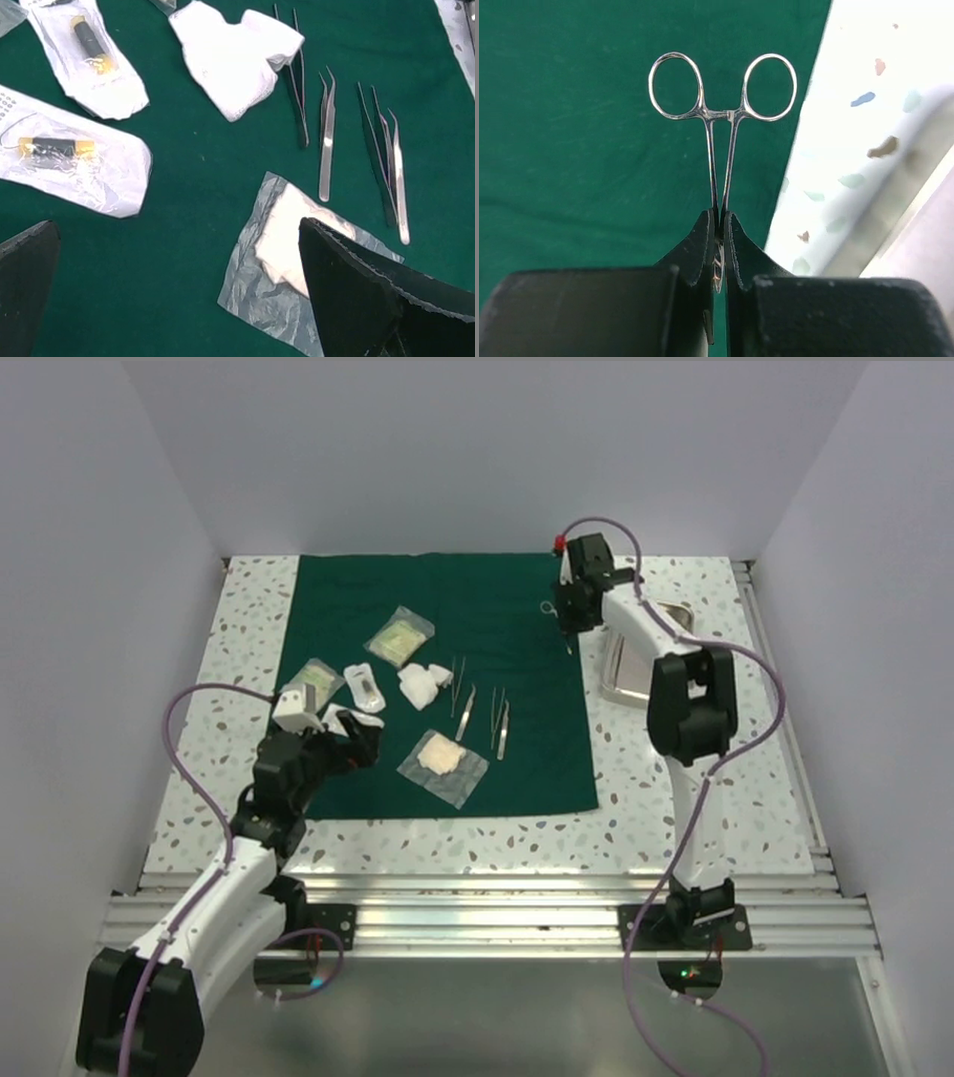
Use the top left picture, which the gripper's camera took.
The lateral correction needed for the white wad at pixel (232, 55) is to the right.
